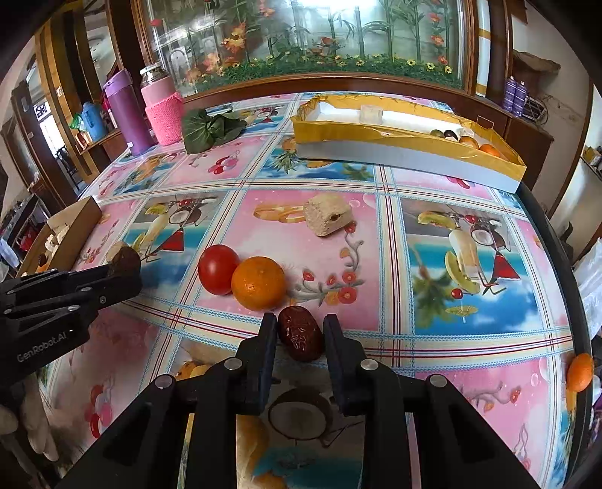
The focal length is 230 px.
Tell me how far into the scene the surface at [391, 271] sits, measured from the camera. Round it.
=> Roughly 6 inches from the viewpoint.
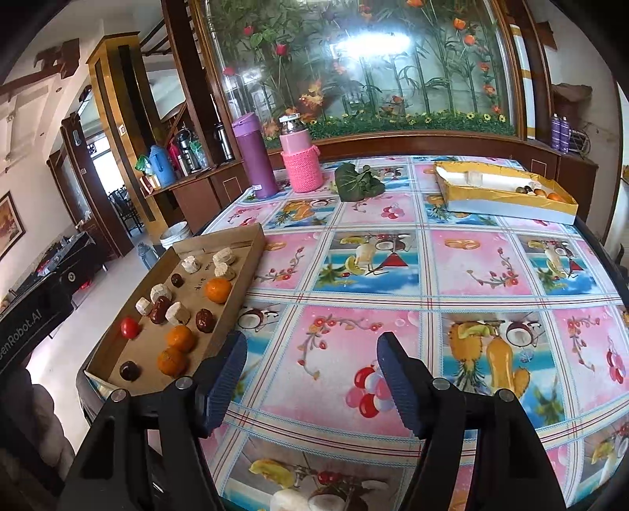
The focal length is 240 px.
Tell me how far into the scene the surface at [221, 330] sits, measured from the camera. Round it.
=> Roughly 9 inches from the viewpoint.
